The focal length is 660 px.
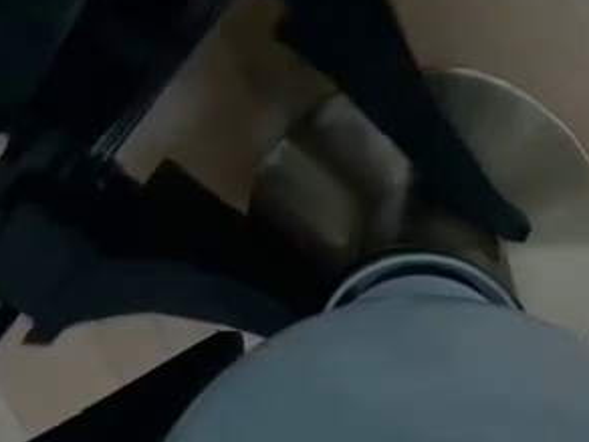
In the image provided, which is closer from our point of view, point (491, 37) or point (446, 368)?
point (446, 368)

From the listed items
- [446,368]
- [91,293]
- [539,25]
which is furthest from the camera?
[539,25]

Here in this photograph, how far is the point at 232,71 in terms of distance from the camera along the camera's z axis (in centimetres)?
20.2

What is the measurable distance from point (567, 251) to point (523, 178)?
2.5cm

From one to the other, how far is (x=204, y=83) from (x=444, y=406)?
0.162 m

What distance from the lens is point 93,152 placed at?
14.6 centimetres

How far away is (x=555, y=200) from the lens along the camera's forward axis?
0.602 ft

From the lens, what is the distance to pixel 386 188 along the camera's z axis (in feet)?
0.609

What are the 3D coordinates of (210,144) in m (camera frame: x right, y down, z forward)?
(-0.025, -0.024, 0.208)

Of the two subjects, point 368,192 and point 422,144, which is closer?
point 422,144

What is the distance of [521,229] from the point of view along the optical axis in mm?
182

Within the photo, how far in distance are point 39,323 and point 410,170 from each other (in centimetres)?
10.0

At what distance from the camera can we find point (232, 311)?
0.506ft

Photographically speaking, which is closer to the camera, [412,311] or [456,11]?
[412,311]

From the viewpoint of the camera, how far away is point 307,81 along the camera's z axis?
0.644ft

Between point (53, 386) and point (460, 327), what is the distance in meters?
0.202

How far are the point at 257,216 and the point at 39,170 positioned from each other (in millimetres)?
73

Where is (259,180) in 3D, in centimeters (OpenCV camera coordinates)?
(-1.0, -1.2, 20.2)

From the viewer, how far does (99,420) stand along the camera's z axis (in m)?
0.074

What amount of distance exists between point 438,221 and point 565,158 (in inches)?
2.12

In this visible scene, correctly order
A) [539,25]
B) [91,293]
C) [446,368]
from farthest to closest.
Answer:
[539,25] > [91,293] > [446,368]

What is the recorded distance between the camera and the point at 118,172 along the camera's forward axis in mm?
167

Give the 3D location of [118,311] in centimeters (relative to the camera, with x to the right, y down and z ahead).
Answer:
(-3.9, 2.0, 14.8)
